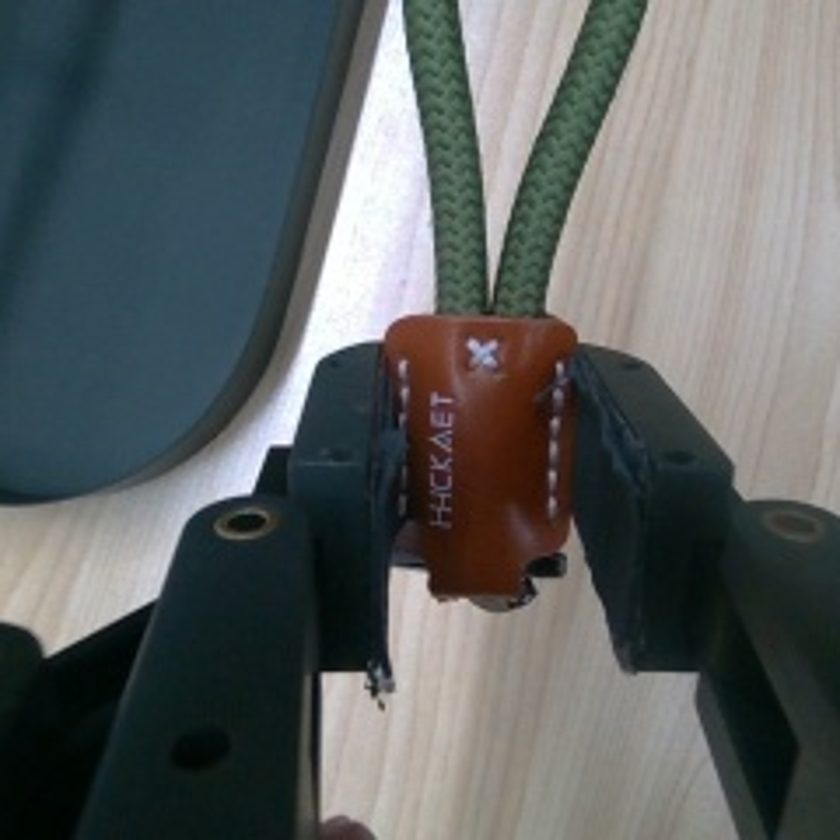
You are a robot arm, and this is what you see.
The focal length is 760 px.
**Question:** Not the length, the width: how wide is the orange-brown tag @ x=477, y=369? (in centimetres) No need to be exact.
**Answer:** 2 cm

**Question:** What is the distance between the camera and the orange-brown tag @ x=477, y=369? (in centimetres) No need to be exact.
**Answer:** 9 cm

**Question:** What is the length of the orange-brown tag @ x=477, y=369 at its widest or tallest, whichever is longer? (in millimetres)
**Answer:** 35 mm

